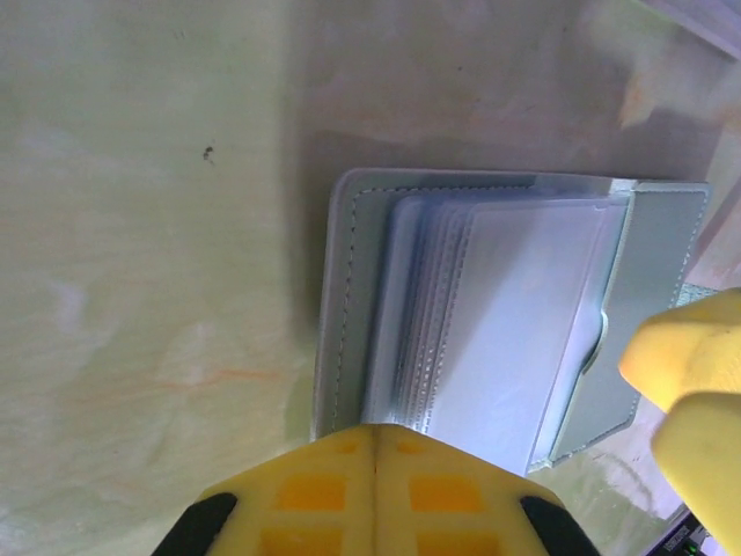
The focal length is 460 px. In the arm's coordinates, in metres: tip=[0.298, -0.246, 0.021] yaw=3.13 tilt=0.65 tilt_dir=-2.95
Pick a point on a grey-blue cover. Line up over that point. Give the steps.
Grey-blue cover: pixel (349, 301)
Where the gripper would land: (375, 419)
Error right in the image ≈ -0.004 m
Error up in the image ≈ 0.028 m
Image right, in the arm's axes = (cos(yaw), sin(yaw)) = (cos(3.13), sin(3.13)) = (-1.000, 0.012)
Image up, in the arm's axes = (-sin(yaw), cos(yaw)) = (-0.012, -1.000)
Move = error right × image right + error up × image up = -0.004 × (-1.000, 0.012) + 0.028 × (-0.012, -1.000) = (0.004, -0.028) m
Target = tip + move = (0.298, -0.246) + (0.004, -0.028) = (0.302, -0.274) m
Distance to move = √(0.004² + (-0.028)²) = 0.028 m
Lined up before moving (within 0.02 m)? 0.028 ≥ 0.02, so no
